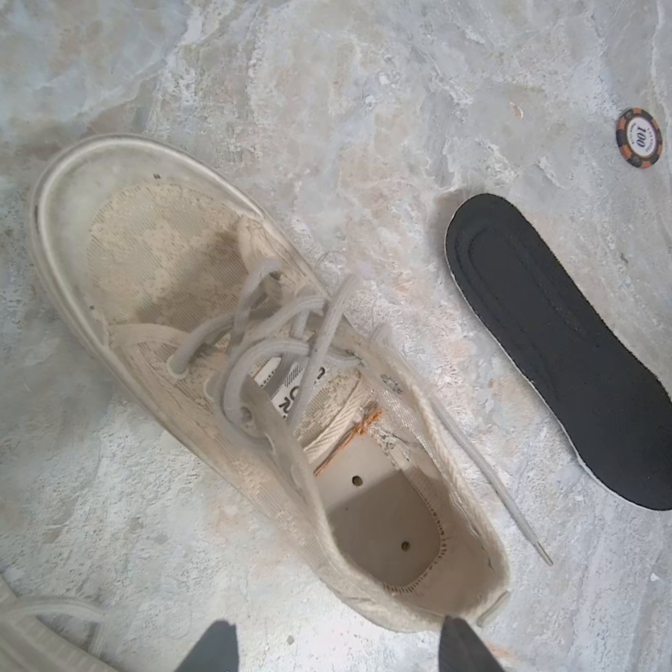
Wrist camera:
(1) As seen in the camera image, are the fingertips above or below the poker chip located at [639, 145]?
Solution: The fingertips appear below the poker chip located at [639, 145] in the camera image.
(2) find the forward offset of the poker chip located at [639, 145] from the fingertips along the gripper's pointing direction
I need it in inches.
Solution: Around 11.2 in forward.
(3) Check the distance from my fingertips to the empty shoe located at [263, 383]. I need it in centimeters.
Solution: About 8.2 cm straight-line.
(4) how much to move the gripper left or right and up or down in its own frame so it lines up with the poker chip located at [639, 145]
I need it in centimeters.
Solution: Go 21.1 cm to the right and 9.1 cm up.
